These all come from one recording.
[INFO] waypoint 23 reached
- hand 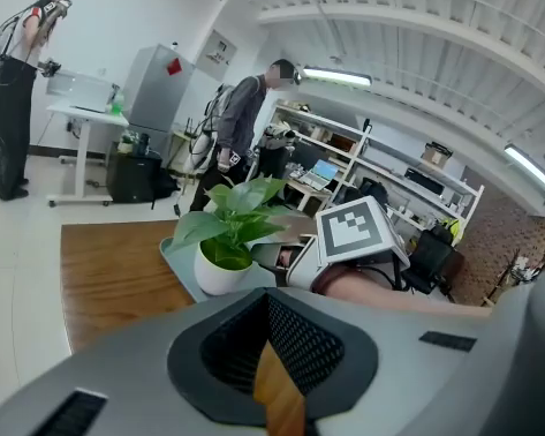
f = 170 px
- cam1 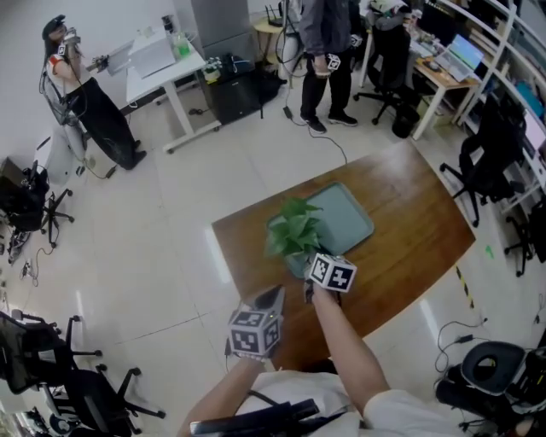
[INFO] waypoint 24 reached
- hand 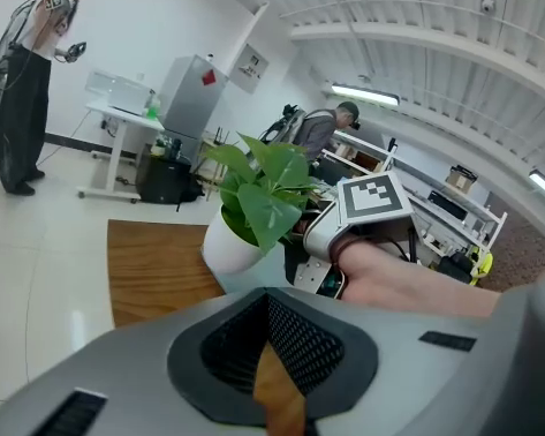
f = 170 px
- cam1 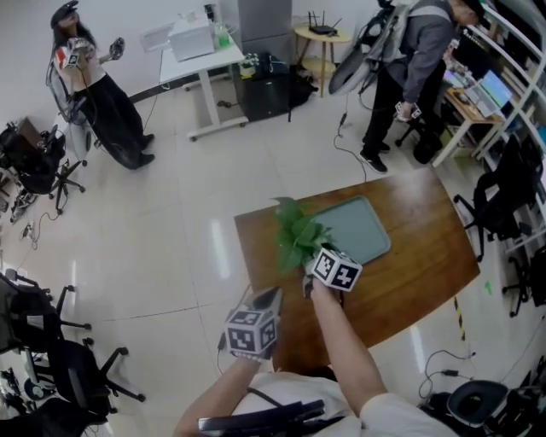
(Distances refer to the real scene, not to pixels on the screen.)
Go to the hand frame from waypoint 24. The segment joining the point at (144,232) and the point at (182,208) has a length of 165.0 centimeters.
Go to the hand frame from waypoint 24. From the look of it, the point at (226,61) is 181.9 centimeters from the camera.
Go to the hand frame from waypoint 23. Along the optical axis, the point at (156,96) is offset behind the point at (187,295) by 103.9 centimeters.
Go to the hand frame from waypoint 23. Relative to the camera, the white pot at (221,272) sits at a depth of 25.2 centimeters.
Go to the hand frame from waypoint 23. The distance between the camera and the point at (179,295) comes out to 26.2 centimeters.
